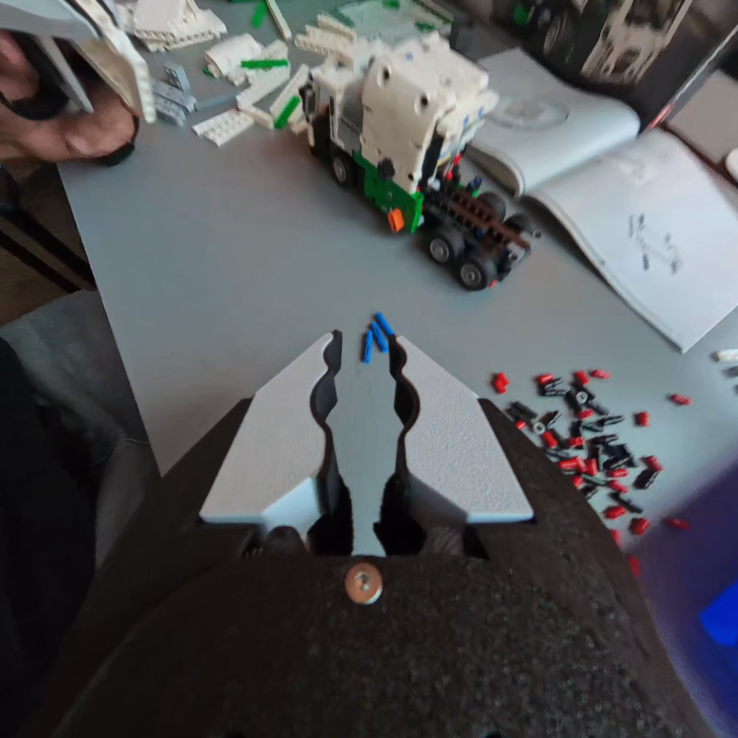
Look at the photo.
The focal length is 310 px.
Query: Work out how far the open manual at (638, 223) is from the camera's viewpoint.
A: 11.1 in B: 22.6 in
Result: A
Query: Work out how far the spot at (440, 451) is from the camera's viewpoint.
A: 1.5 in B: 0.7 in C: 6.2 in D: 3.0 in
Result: D
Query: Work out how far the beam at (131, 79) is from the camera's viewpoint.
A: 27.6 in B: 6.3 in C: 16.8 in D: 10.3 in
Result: B
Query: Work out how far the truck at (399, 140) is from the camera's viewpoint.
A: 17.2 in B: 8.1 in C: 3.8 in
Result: B
